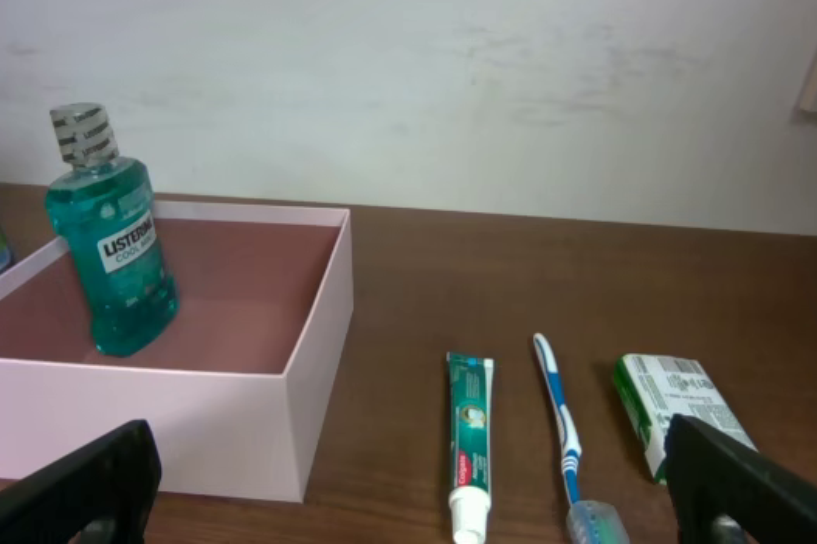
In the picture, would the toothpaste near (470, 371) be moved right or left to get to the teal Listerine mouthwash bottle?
left

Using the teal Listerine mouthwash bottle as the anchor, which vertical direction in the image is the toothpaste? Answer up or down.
down

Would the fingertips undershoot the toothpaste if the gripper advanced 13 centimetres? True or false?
true

